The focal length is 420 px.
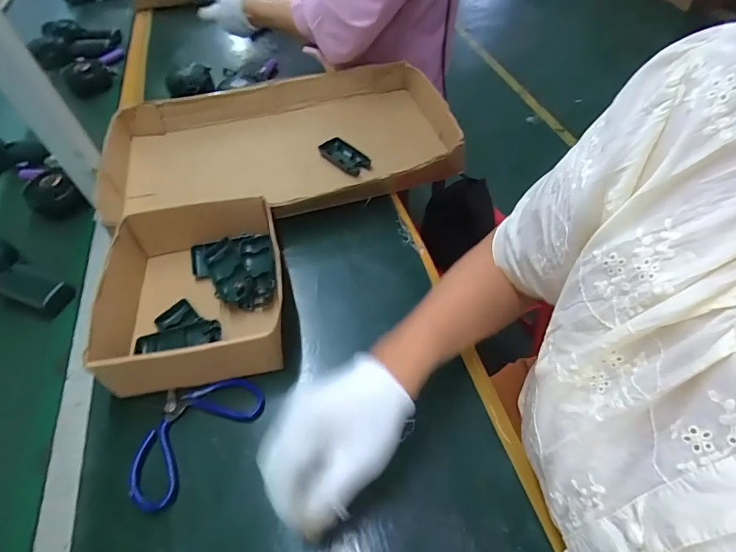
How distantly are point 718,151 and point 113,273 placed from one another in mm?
512

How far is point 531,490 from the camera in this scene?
0.377 meters

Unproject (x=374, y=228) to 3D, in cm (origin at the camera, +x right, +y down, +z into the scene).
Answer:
(0.9, -6.4, 57.1)

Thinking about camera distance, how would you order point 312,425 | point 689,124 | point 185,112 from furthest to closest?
point 185,112, point 312,425, point 689,124

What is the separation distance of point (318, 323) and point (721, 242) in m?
0.377

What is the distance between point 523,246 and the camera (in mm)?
355

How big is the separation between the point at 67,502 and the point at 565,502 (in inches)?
16.66

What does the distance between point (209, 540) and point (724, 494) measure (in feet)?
1.196

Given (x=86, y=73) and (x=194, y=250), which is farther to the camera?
(x=86, y=73)

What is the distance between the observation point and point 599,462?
0.827ft

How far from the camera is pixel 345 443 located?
29.4cm

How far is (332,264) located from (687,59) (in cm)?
39.3

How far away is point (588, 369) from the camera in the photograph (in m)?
0.255

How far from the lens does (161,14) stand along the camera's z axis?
107.1 cm

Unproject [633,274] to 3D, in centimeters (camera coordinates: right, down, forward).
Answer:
(15.0, -0.1, 23.7)

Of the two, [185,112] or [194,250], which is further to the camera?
[185,112]

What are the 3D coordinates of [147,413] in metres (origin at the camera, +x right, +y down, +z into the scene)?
(-0.221, 0.138, 0.422)

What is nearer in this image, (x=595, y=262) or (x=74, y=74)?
(x=595, y=262)

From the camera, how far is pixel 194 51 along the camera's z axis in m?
0.984

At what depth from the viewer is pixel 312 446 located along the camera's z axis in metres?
0.293

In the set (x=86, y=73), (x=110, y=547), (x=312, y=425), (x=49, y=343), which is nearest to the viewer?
(x=312, y=425)

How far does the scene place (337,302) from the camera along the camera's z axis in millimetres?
508

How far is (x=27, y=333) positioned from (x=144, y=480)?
0.280 meters
